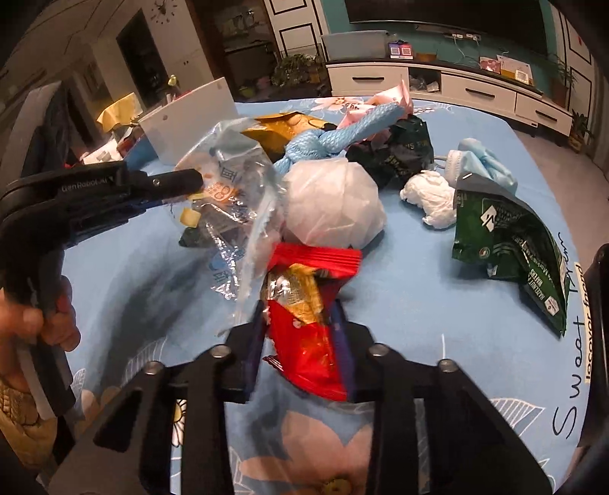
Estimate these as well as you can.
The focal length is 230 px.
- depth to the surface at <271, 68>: 2.895 meters
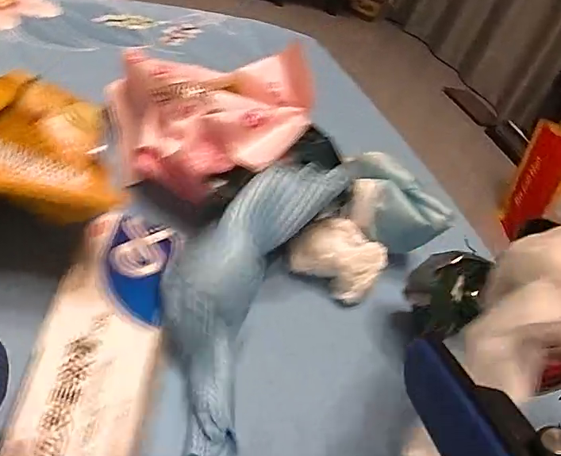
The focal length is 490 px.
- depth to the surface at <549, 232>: 0.165 meters
